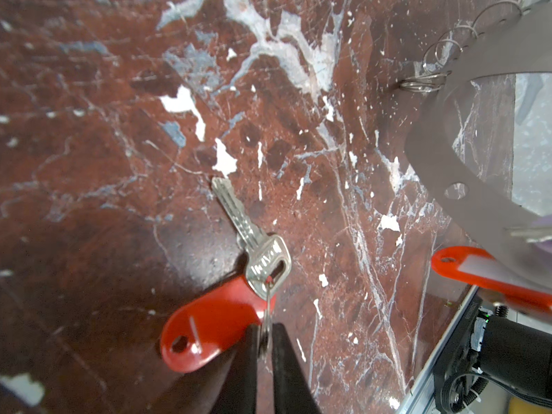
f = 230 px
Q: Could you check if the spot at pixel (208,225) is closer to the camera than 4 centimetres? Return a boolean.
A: false
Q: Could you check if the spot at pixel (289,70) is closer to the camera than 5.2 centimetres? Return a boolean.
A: false
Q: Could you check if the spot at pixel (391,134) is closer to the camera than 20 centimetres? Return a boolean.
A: true
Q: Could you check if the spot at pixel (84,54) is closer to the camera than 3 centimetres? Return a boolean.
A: false
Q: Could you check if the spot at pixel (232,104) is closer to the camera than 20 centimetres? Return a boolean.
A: true
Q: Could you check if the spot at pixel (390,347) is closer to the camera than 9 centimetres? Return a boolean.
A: false
